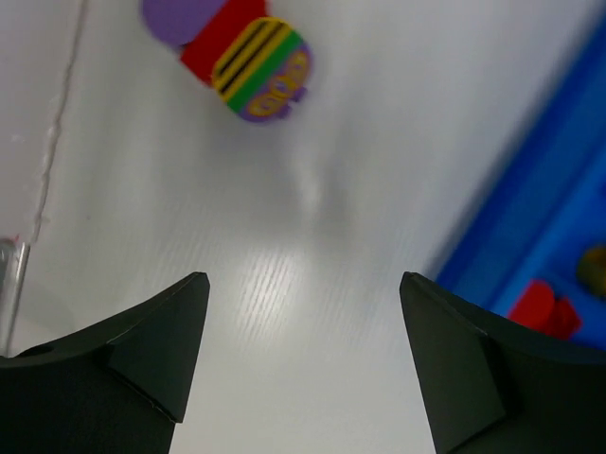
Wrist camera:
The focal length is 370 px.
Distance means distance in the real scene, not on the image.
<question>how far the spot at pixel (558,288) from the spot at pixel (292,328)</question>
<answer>around 200mm</answer>
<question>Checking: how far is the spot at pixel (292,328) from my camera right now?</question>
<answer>around 299mm</answer>
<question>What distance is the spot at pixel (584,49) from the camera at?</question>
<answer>around 277mm</answer>
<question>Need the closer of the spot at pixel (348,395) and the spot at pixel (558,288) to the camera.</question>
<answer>the spot at pixel (558,288)</answer>
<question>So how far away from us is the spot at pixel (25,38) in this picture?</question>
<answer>around 241mm</answer>
